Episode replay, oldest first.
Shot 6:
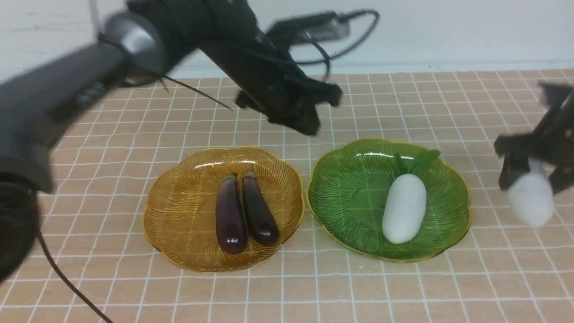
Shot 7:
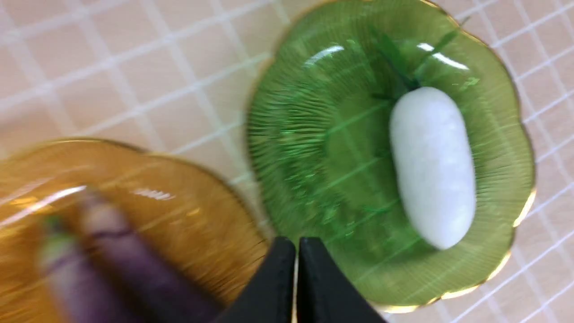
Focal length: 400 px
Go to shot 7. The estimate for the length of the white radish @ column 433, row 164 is 118 mm.
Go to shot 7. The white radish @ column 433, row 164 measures 59 mm across.
